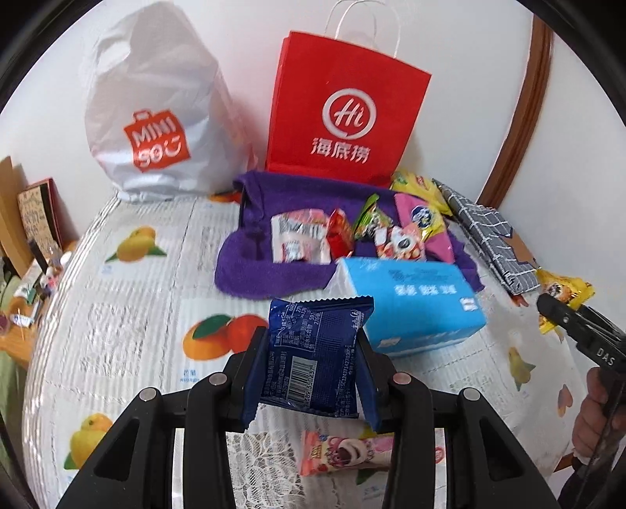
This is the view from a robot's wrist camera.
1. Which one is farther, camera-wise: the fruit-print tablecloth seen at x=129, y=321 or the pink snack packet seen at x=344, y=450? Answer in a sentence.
The fruit-print tablecloth is further away.
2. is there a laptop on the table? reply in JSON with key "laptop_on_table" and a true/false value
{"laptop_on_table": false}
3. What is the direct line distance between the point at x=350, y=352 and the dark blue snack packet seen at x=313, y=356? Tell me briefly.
Roughly 16 millimetres.
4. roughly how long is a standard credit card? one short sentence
A standard credit card is about 8.6 cm long.
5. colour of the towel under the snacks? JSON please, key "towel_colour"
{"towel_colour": "purple"}
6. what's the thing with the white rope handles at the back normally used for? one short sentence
It's a bag for carrying shopping or takeaway items.
